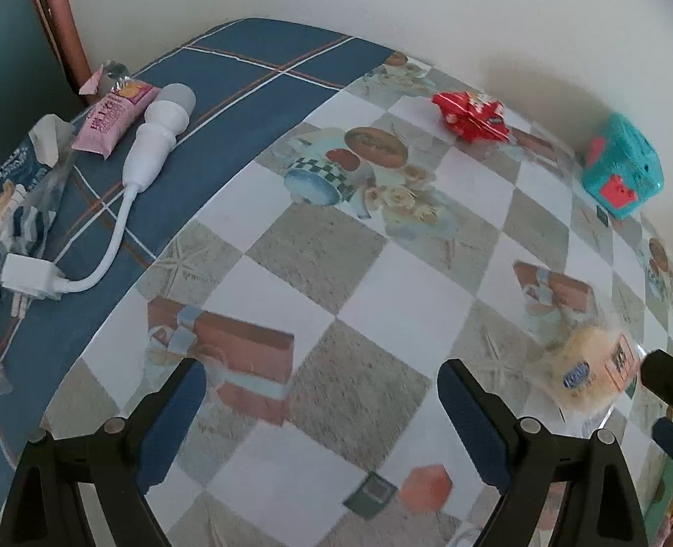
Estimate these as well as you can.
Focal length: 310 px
red snack bag (x, y): x=470, y=115
measured distance the spot at pixel x=147, y=194 to the pink snack pack at x=114, y=119: 10 centimetres
